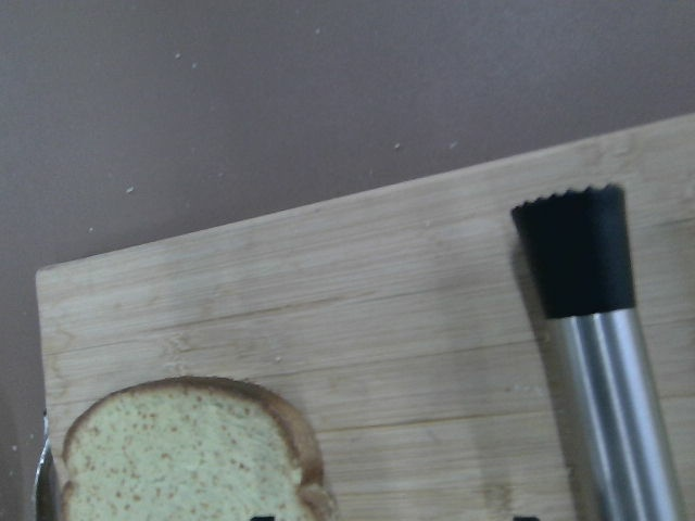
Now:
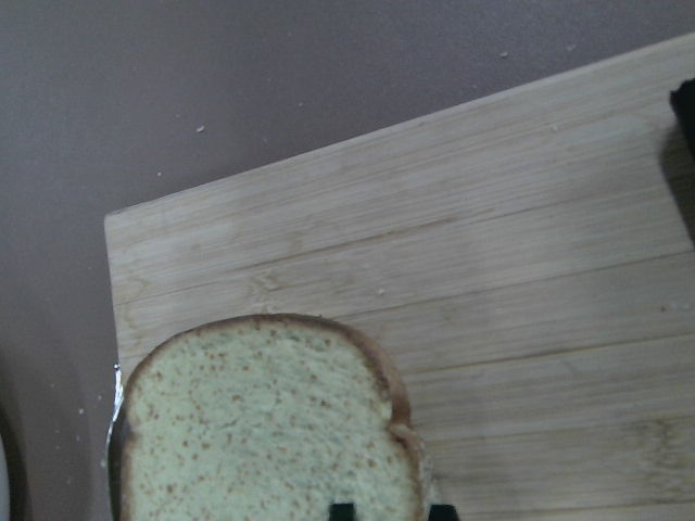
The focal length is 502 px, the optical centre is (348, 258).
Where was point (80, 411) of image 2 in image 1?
[14, 448]
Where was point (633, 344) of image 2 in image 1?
[482, 418]
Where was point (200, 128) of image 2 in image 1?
[130, 189]
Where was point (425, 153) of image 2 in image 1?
[320, 236]
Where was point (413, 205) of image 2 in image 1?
[308, 283]
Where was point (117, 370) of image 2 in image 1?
[45, 415]
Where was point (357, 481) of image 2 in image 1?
out of view
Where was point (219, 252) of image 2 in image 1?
[139, 313]
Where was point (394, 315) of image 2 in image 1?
[289, 381]
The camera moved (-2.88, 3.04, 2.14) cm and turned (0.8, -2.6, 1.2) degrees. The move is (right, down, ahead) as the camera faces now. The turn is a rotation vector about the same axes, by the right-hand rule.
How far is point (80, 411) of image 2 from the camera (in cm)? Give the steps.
In image 1: (14, 448)
Lens distortion: small
Corrected for the turn = (14, 448) rotated by (-0.8, 2.6, -1.2) degrees = (48, 457)
Shift in y = 457 - 411 = 46 px
Pixels from centre = 457 - 258 = 199 px
Depth = (focal length × move down - pixels from centre × move ahead) / shift = (502 × 3.04 - 199 × 2.14) / 46 = (1526.08 - 425.86) / 46 = 1100.22 / 46 = 23.9 cm
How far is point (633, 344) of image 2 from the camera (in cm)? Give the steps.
In image 1: (482, 418)
Lens distortion: small
Corrected for the turn = (482, 418) rotated by (-0.8, 2.6, -1.2) degrees = (511, 425)
Shift in x = 511 - 633 = -122 px
Pixels from centre = 511 - 348 = 163 px
Depth = (focal length × move right - pixels from centre × move ahead) / shift = (502 × (-2.88) - 163 × 2.14) / (-122) = (-1445.76 - 348.82) / (-122) = -1794.58 / (-122) = 14.7 cm
